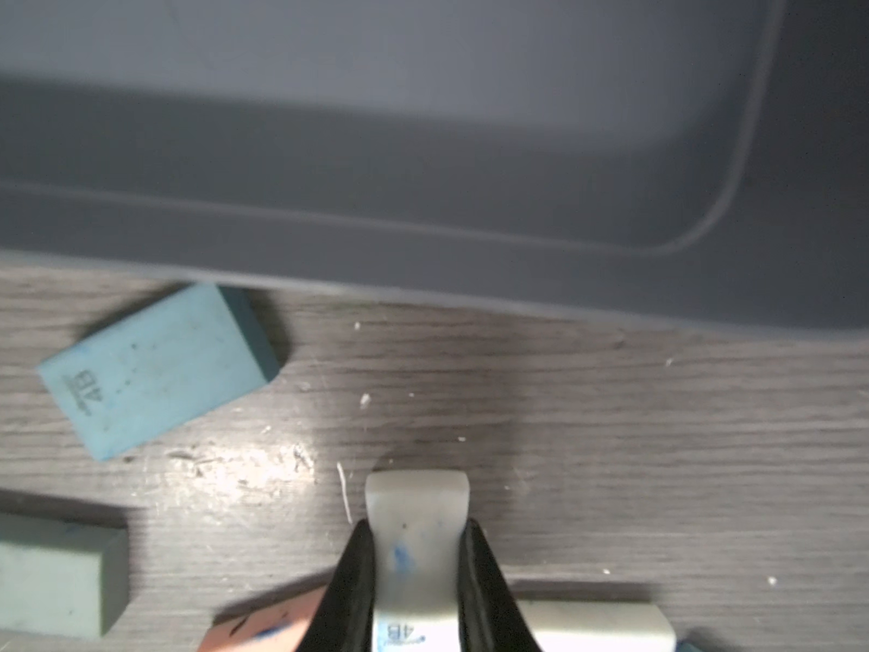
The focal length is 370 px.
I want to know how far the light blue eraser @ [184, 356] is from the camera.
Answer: 3.1 inches
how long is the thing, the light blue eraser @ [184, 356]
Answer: 1.7 inches
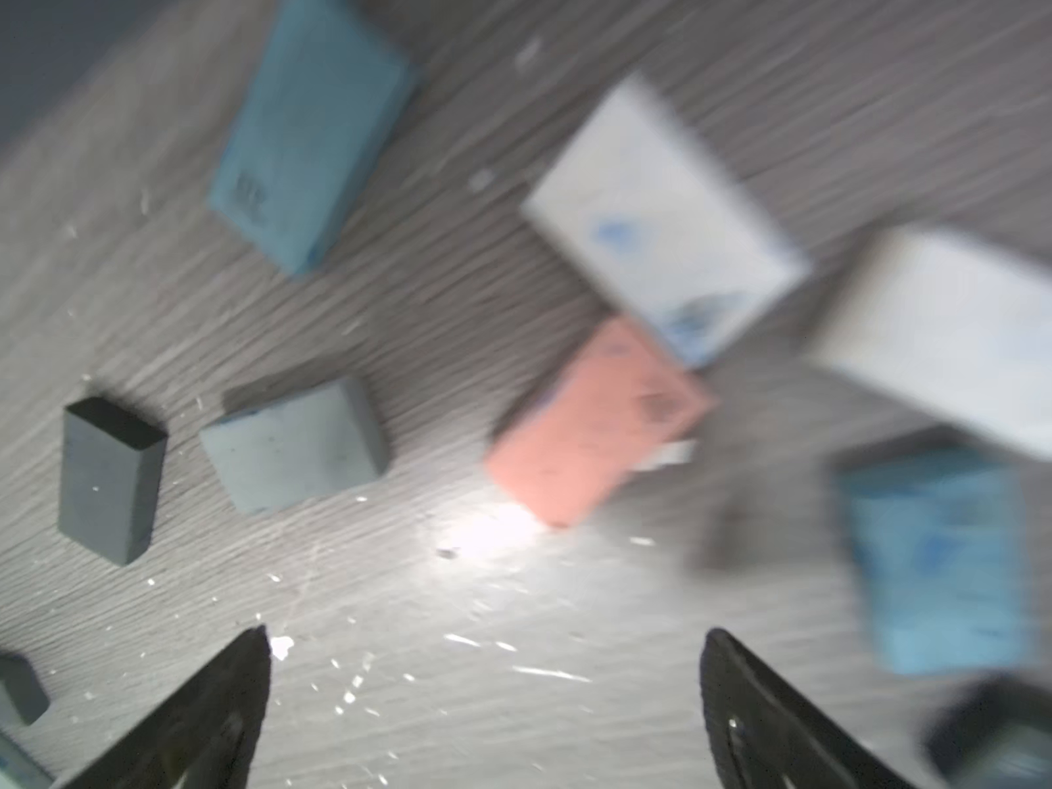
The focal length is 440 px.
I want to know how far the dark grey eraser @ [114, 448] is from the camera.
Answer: 4.8 inches
